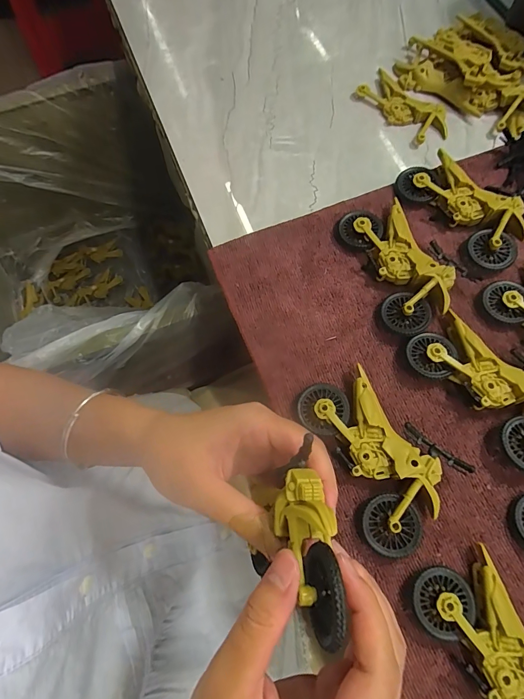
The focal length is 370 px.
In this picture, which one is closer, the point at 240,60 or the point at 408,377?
the point at 408,377

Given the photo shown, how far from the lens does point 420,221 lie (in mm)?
319

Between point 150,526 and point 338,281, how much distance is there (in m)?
0.255

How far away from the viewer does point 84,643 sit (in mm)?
221

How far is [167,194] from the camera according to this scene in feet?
2.443

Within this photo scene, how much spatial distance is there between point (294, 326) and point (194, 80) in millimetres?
301

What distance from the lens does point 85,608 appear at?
23.1 cm

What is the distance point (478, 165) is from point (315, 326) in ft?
0.714

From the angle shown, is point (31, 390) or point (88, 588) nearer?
point (88, 588)

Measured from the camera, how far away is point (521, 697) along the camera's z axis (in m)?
0.201

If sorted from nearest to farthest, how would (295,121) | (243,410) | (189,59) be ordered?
(243,410) → (295,121) → (189,59)

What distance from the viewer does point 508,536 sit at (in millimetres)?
240

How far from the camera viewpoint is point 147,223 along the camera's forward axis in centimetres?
81.7

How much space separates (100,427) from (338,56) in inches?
16.93

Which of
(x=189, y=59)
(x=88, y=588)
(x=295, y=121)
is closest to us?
(x=88, y=588)

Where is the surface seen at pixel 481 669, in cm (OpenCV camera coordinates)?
(12.2, 17.8, 20.7)

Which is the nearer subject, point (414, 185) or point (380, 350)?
point (380, 350)

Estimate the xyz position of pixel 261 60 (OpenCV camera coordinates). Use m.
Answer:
(0.000, -0.310, 0.399)

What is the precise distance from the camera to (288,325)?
0.293m

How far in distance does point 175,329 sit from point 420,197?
287 millimetres

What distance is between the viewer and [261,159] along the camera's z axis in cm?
35.8

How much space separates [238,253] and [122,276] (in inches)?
22.15

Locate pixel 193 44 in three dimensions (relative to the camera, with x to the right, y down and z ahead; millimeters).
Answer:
(-76, -337, 411)
